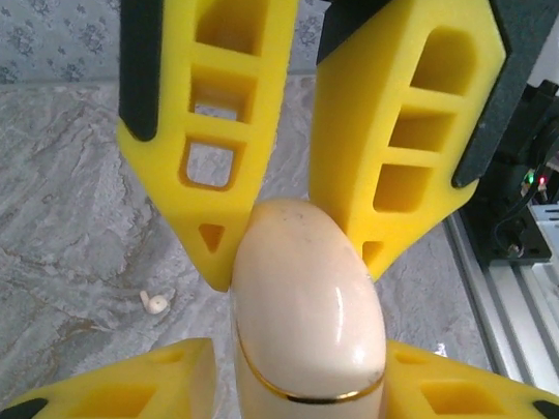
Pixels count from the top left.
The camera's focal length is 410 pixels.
the case @ <303, 322> range from camera (millimeters): 61
closer to camera (the spot at <36, 72> vs the aluminium rail @ <547, 271>): aluminium rail @ <547, 271>
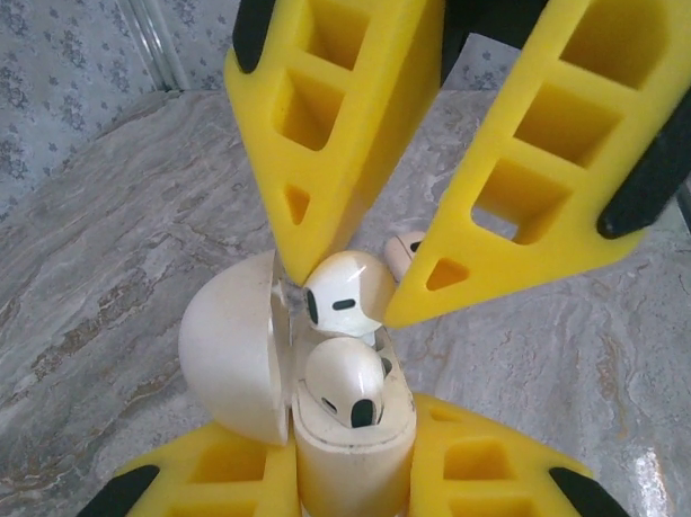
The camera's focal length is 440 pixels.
the charging case @ <351, 447> range from camera (millimeters): 64
closer to camera (the spot at <267, 145> vs the spot at <441, 136>): spot at <267, 145>
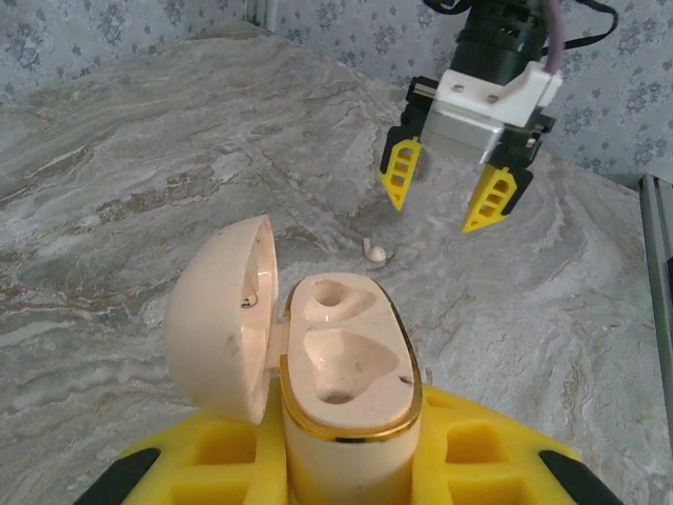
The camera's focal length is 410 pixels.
the desk @ <159, 159> range from camera (millimeters): 420
closer to camera (the spot at <657, 282> vs the spot at <119, 384>): spot at <119, 384>
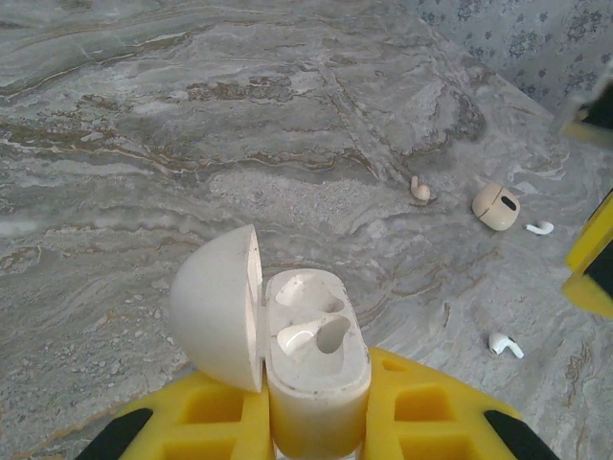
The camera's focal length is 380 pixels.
the open case @ <316, 350> range from camera (millimeters): 71
closer to camera (the spot at <246, 205> vs the spot at <121, 264>): spot at <121, 264>
